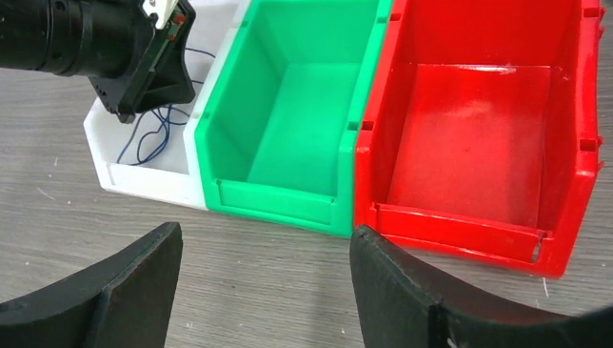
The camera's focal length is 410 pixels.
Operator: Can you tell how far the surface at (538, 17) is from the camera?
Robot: About 293 mm.
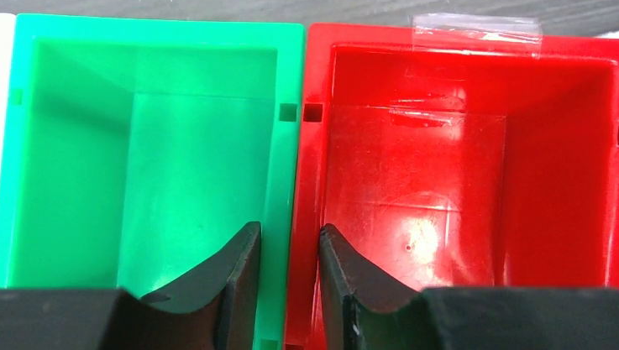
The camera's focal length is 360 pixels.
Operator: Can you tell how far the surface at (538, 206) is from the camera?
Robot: About 167 mm.
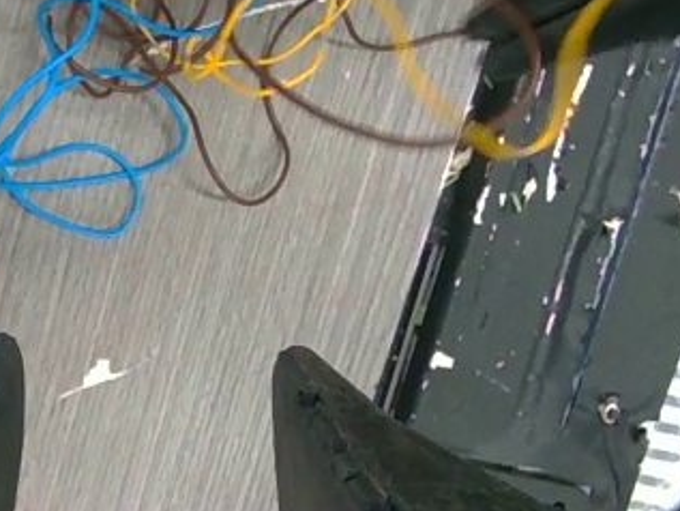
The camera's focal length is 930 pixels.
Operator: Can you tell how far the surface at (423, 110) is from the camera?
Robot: About 331 mm.
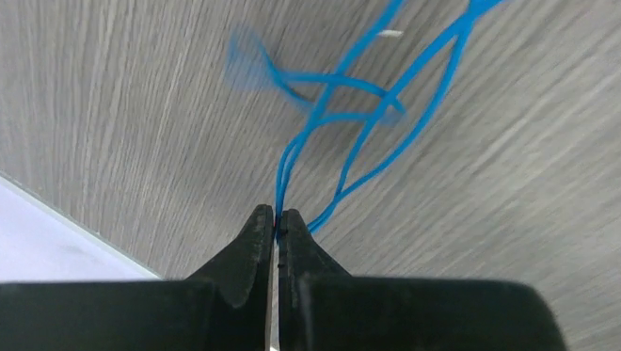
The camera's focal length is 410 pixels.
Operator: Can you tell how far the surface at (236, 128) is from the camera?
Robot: About 171 mm.
